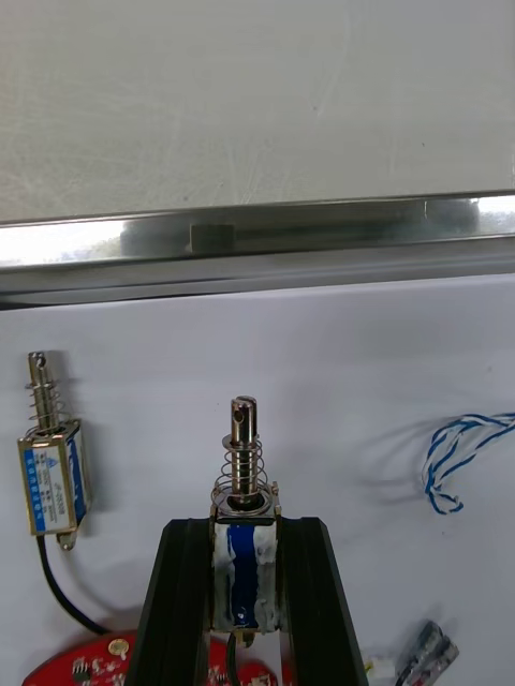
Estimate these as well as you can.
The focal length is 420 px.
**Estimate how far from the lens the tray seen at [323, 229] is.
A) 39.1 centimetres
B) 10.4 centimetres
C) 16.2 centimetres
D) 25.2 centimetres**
B)

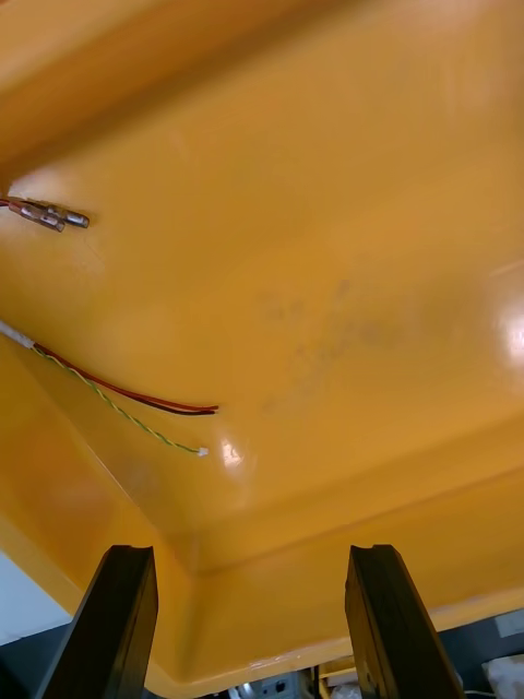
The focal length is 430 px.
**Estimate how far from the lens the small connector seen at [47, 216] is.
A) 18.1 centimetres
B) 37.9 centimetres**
A)

